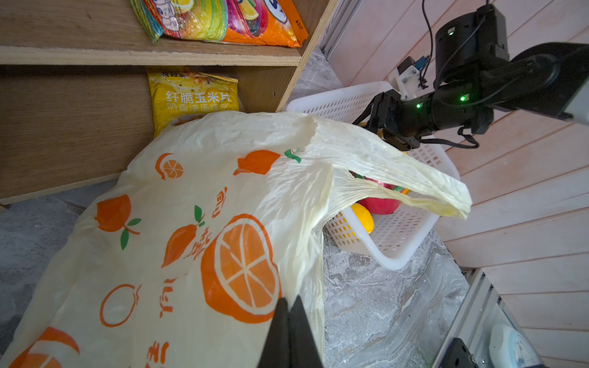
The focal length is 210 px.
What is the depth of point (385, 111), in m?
0.34
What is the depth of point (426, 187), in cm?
16.8
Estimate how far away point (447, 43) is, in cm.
27.3
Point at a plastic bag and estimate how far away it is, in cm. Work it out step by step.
Location: (254, 22)
Edges: (141, 23), (302, 23)
Apparent span = 302 − 141 = 161 px
Real span ≈ 15.0 cm
Depth = focal length × real span ÷ apparent span = 210 × 15.0 ÷ 161 = 19.6 cm
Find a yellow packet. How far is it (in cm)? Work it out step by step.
Location: (189, 93)
Edges: (152, 103), (237, 94)
Apparent span = √((237 − 152)² + (103 − 94)²) = 85 px
Real span ≈ 12.2 cm
Depth = focal length × real span ÷ apparent span = 210 × 12.2 ÷ 85 = 30.1 cm
